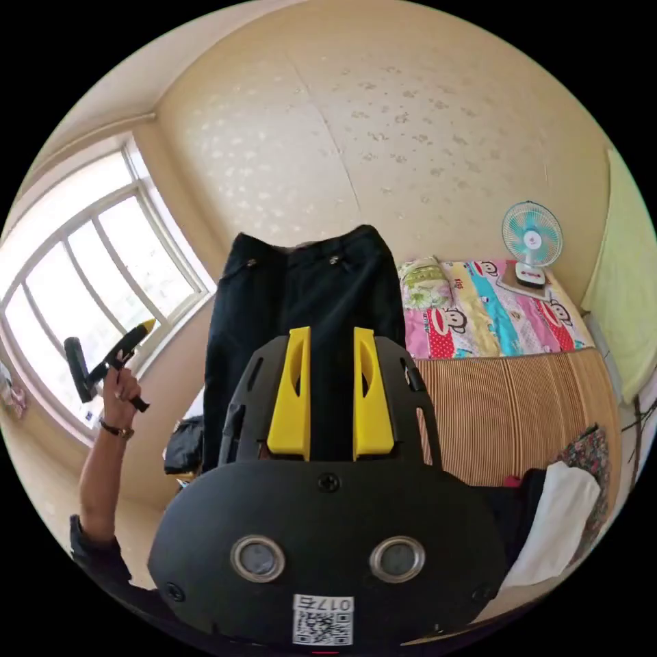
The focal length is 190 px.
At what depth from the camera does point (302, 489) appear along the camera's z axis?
0.139 feet

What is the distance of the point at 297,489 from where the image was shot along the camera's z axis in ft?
0.14

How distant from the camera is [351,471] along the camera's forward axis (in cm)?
4.7

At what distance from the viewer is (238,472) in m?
0.04

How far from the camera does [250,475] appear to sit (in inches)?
1.75

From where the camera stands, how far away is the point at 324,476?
4.6 cm

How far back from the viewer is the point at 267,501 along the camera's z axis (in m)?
0.04
